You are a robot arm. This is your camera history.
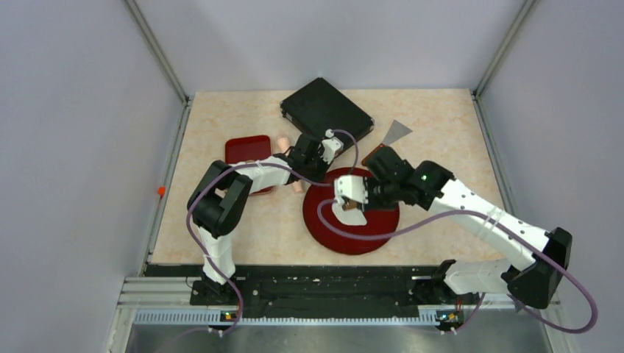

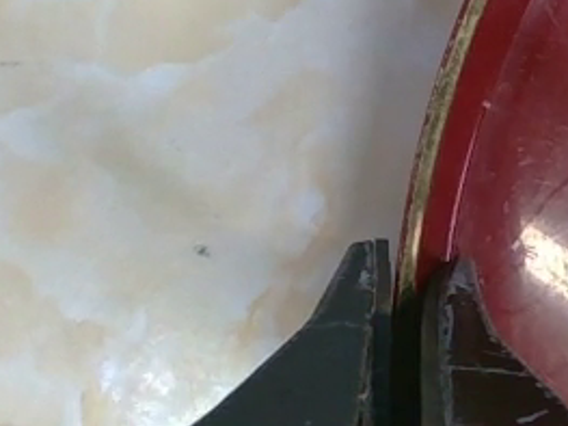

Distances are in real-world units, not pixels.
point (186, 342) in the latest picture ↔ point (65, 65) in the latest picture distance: 5.0 centimetres
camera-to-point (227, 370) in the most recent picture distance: 16.4 centimetres
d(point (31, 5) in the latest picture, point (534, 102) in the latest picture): 8.3 centimetres
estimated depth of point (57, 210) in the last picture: 16.1 centimetres
